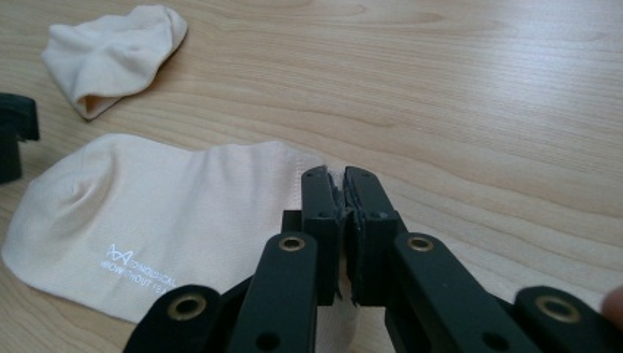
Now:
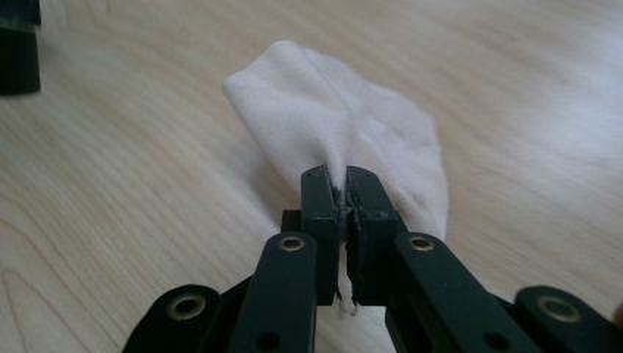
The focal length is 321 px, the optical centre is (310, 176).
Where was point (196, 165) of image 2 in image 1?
[40, 91]
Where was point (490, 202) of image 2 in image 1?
[229, 46]
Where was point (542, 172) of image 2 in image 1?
[267, 20]
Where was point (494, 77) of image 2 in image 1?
out of view
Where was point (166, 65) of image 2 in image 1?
[20, 49]
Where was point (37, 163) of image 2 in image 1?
out of view
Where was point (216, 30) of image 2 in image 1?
[57, 19]
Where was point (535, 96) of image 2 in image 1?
out of view
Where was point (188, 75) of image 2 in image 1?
[36, 49]
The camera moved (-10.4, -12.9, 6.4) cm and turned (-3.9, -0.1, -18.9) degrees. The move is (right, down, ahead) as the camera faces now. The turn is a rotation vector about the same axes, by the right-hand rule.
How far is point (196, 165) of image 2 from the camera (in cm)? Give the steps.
Same point in image 1: (40, 91)
Lens distortion: small
Without the rotation = (40, 91) rotated by (3.9, 0.1, 18.9) degrees = (80, -18)
Parallax in y = -18 - 165 = -183 px
Pixels from centre = -18 - 176 = -194 px
Depth = (focal length × move down - pixels from centre × move ahead) / parallax = (321 × (-12.9) - (-194) × 6.4) / (-183) = (-4140.9 - (-1241.6)) / (-183) = -2899.3 / (-183) = 15.8 cm
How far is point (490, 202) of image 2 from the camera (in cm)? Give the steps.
Same point in image 1: (229, 46)
Lens distortion: small
Without the rotation = (229, 46) rotated by (3.9, 0.1, 18.9) degrees = (279, 0)
Parallax in x = 279 - 490 = -211 px
Pixels from centre = 279 - 310 = -31 px
Depth = (focal length × move right - pixels from centre × move ahead) / parallax = (321 × (-10.4) - (-31) × 6.4) / (-211) = (-3338.4 - (-198.4)) / (-211) = -3140 / (-211) = 14.9 cm
